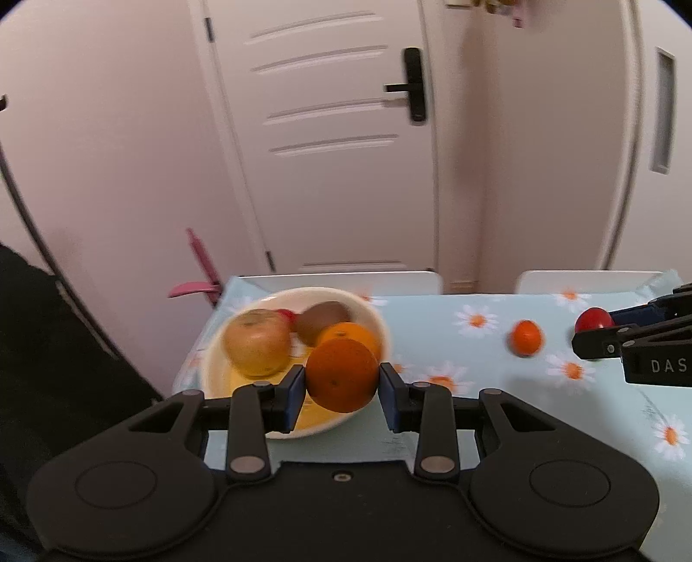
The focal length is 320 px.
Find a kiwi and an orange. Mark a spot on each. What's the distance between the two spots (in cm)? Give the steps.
Kiwi: pixel (330, 313), depth ≈ 35.6 cm
Orange: pixel (342, 371), depth ≈ 13.9 cm
Gap in the image plane ≈ 2.1 cm
Depth gap = 35.6 - 13.9 = 21.7 cm
Total distance = √(gap in the image plane² + depth gap²) = √(2.1² + 21.7²) = 21.8 cm
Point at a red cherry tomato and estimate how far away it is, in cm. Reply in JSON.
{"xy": [592, 319], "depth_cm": 16.5}
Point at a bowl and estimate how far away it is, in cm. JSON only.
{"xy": [219, 379], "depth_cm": 33.0}
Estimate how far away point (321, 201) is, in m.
1.285
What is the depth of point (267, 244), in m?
1.461
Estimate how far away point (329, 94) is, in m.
0.992
